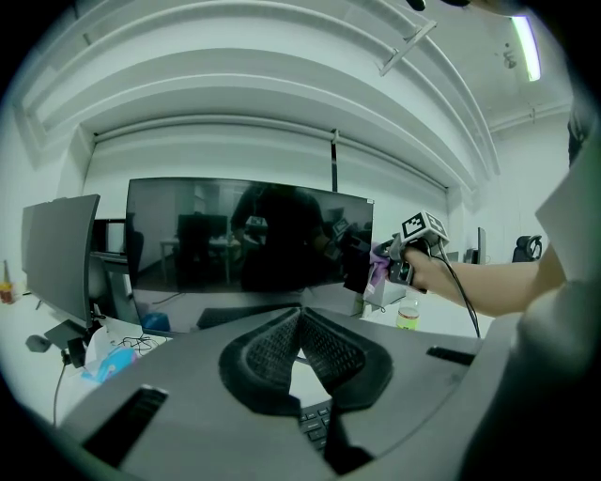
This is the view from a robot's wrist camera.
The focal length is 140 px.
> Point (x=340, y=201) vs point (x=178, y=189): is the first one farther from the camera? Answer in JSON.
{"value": true}
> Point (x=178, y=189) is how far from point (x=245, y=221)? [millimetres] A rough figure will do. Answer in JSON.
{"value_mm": 159}
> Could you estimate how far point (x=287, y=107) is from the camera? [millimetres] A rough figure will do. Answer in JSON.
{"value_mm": 612}
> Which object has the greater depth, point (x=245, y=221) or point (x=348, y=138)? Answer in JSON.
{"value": "point (x=348, y=138)"}
